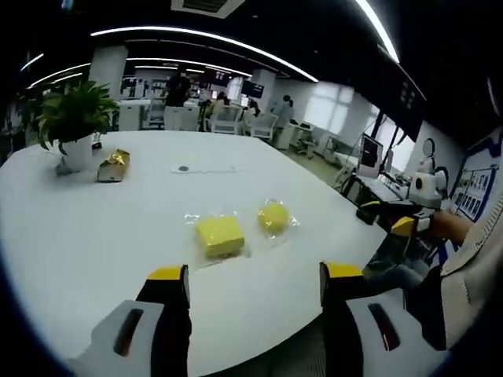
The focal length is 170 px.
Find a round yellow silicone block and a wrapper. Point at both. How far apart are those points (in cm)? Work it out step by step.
Round yellow silicone block: at (273, 216), depth ≈ 41.8 cm
Wrapper: at (112, 169), depth ≈ 37.0 cm
Difference across the image ≈ 50.0 cm
Depth difference = 41.8 − 37.0 = 4.8 cm
Total distance = √(difference across the image² + depth difference²) = √(50.0² + 4.8²) = 50.2 cm
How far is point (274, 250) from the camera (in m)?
0.37
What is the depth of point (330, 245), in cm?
42.8
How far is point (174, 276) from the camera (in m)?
0.08
